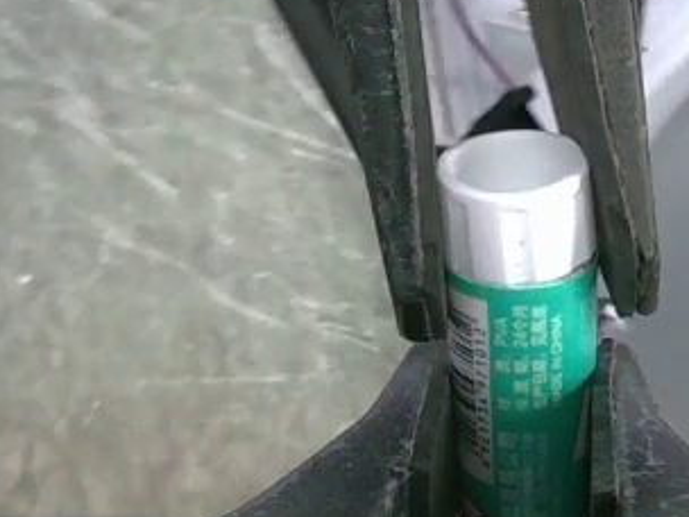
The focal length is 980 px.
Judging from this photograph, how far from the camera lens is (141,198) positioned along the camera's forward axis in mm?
607

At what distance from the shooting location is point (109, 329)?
1.815 ft

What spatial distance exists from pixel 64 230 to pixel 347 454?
1.649ft

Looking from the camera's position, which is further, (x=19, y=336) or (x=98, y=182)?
(x=98, y=182)

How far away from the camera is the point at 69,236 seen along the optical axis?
0.578 metres

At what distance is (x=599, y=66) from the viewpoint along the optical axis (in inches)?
4.22

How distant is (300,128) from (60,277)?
190 mm

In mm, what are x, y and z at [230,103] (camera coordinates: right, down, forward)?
(-70, -101, 669)

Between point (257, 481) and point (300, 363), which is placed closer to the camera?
point (257, 481)

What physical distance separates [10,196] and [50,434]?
0.464 ft

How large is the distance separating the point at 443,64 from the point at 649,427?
67.3cm

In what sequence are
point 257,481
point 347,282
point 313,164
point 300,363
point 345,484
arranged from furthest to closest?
1. point 313,164
2. point 347,282
3. point 300,363
4. point 257,481
5. point 345,484

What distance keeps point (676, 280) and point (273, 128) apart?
309mm

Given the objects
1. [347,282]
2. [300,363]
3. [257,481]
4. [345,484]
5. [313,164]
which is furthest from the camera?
[313,164]

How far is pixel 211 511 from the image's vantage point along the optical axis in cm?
51.2

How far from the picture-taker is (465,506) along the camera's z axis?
101 mm

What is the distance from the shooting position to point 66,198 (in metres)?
0.592

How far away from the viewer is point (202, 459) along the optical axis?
526 millimetres

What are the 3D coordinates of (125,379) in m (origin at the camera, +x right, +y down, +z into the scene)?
(-0.107, 0.062, 0.539)

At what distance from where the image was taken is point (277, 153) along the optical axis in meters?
0.658

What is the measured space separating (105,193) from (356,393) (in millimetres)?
182

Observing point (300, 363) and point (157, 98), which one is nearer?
point (300, 363)

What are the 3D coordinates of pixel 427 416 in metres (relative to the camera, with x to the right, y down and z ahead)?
(0.010, 0.018, 0.111)
